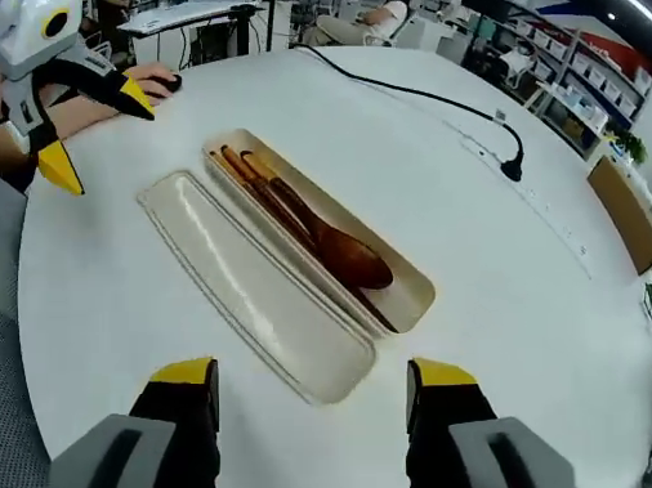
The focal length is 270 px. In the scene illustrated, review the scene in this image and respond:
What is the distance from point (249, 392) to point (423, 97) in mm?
517

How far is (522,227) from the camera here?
26.5 centimetres

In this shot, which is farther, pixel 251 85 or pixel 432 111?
pixel 432 111

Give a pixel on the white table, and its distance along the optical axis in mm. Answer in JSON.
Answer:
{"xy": [463, 225], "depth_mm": 245}

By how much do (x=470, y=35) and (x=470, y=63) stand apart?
18.90 inches

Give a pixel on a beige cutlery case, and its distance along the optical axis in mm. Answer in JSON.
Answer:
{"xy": [403, 305], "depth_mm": 166}

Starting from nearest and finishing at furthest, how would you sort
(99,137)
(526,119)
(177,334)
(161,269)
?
1. (177,334)
2. (161,269)
3. (99,137)
4. (526,119)

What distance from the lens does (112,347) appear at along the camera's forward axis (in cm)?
13.3

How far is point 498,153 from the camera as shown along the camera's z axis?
360 millimetres

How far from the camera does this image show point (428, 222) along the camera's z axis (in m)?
0.24

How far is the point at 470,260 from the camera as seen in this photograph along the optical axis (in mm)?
222

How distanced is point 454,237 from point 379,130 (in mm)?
171

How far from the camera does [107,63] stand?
14.5 centimetres

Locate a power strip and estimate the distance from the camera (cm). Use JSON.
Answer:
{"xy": [526, 198], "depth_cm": 30.3}

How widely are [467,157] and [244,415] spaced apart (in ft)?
1.25

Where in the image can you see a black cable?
[423, 93]

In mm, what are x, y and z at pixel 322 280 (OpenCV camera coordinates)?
(-2, 25, 187)

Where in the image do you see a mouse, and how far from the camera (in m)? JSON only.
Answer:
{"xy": [174, 83], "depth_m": 0.323}

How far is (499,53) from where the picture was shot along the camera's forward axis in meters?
2.97

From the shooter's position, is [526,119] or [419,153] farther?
[526,119]

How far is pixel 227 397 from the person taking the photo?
0.14m

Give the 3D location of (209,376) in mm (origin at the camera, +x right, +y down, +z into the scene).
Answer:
(-41, 48, 82)
